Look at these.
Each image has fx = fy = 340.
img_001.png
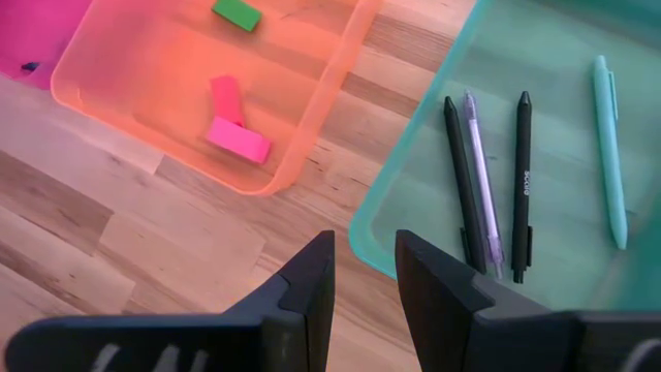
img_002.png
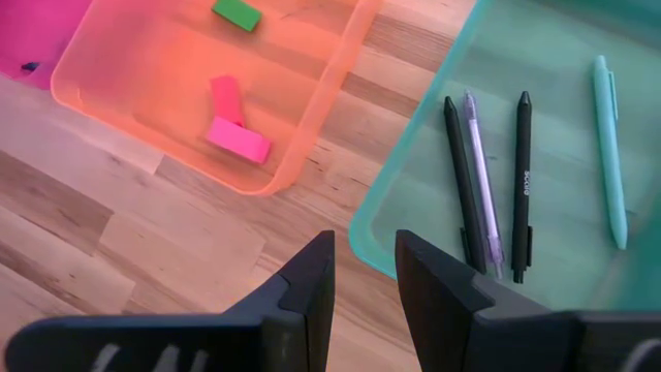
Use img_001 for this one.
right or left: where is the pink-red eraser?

left

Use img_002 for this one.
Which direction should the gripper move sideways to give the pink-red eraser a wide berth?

right

